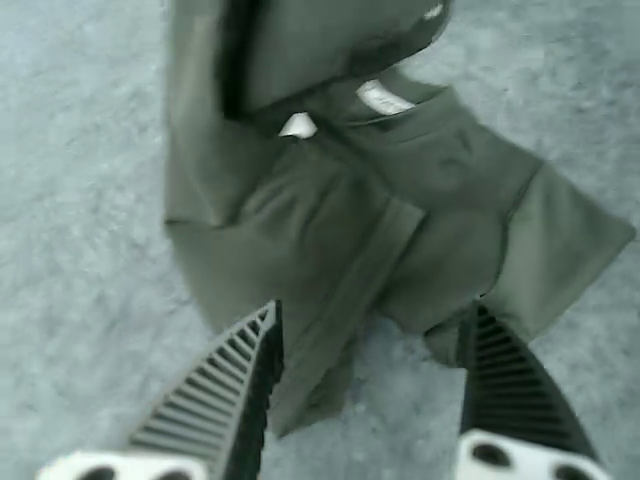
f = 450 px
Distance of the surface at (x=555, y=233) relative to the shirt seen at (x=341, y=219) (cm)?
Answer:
11.6 centimeters
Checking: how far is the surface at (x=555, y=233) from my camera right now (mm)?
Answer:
244 millimeters
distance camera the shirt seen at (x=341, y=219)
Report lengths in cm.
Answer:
23.9 centimeters
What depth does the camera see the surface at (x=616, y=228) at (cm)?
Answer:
24.2 centimeters
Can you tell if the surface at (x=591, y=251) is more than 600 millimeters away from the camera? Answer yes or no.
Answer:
no
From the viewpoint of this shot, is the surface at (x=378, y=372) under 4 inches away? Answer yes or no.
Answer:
no
